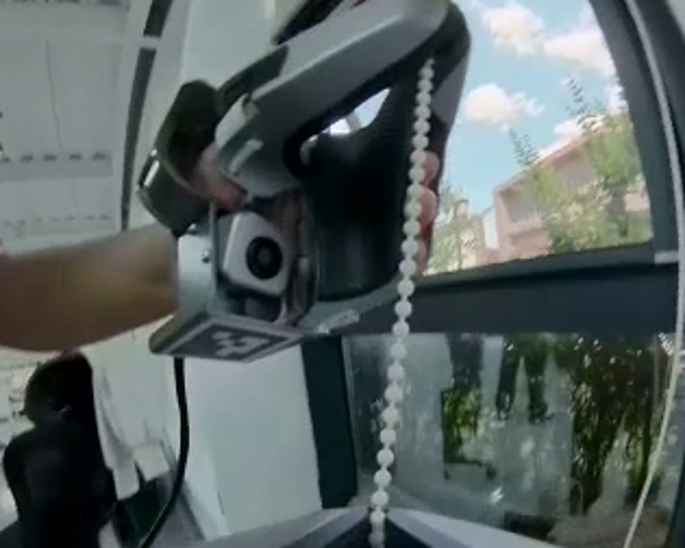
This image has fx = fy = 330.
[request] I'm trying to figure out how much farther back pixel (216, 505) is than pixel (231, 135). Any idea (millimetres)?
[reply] 457
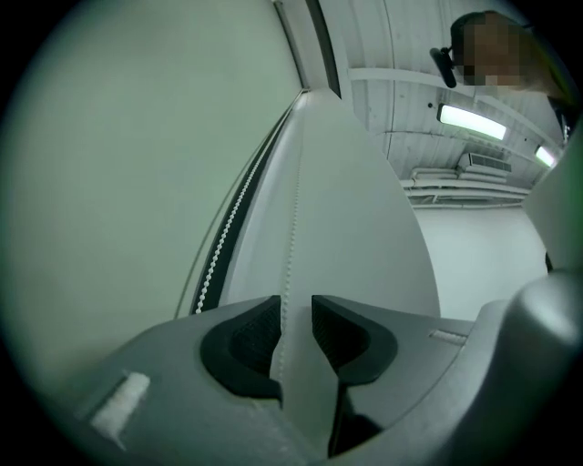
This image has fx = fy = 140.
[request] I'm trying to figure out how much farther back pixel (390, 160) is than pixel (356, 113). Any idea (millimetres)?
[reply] 350
